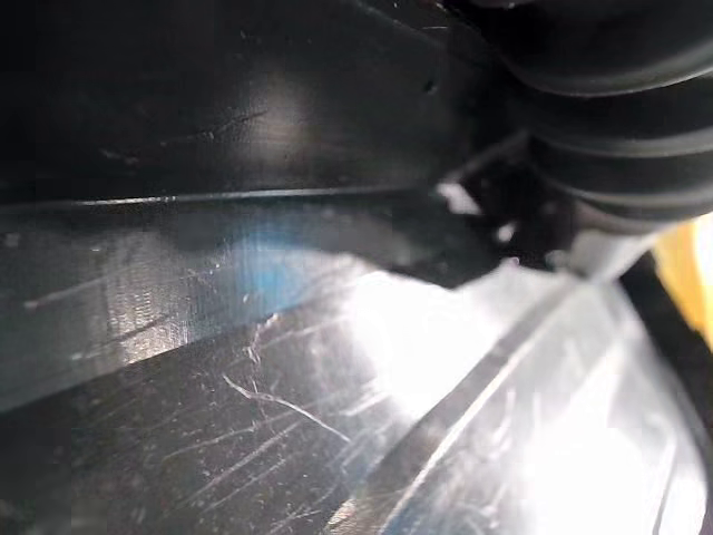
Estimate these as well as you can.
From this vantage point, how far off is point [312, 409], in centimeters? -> 8.8 centimetres
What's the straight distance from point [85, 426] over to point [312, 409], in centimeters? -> 5.6 centimetres
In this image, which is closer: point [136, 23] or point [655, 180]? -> Point [136, 23]
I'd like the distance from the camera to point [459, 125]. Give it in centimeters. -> 15.5 centimetres
